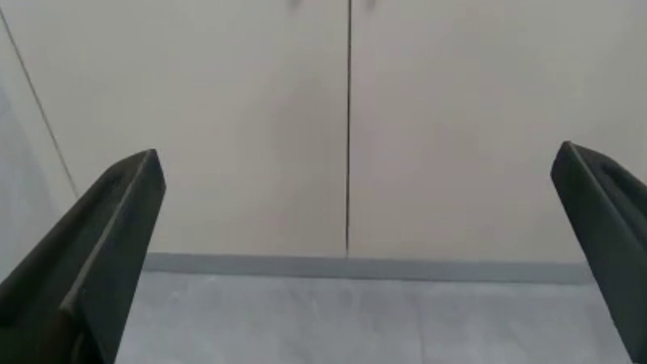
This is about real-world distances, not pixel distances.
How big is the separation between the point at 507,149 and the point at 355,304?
364 millimetres

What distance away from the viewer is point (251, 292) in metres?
0.897

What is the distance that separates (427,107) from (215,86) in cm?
26.2

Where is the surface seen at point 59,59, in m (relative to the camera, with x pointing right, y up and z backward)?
(-0.318, 0.148, -0.626)

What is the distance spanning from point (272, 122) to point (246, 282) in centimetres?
35.0

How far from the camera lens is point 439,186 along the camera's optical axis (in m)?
0.733

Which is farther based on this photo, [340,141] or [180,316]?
[180,316]

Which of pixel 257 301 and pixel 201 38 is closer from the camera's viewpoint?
pixel 201 38

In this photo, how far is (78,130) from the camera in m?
0.689

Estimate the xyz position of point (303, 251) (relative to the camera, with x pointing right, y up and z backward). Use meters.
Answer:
(-0.032, -0.110, -0.825)

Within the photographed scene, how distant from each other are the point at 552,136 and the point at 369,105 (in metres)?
0.242

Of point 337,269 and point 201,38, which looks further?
point 337,269

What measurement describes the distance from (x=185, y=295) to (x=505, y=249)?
53.3 cm

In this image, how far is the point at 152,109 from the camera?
26.20 inches

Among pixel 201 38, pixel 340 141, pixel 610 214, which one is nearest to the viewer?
pixel 610 214

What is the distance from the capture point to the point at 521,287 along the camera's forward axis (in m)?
0.895

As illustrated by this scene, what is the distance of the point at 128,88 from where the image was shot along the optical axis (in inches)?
25.51

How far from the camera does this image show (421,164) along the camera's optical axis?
0.709 meters

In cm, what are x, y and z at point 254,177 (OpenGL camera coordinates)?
(-9.6, 0.6, -73.3)

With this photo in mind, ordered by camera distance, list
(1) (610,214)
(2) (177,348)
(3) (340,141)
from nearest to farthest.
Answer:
(1) (610,214), (3) (340,141), (2) (177,348)

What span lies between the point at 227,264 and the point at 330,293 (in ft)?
0.613

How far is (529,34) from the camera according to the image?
0.587 meters

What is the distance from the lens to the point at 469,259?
828mm
